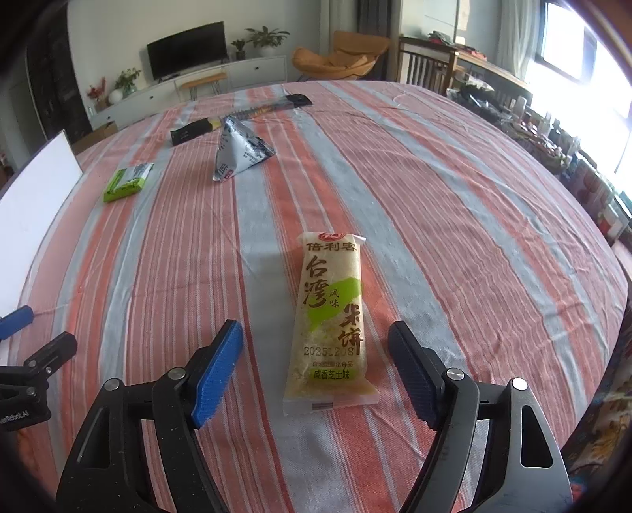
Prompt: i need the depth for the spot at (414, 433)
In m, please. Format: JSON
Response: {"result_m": 0.085}

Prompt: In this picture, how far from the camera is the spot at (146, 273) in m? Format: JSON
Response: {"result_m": 0.142}

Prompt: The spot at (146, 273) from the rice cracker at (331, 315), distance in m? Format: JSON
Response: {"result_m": 0.131}

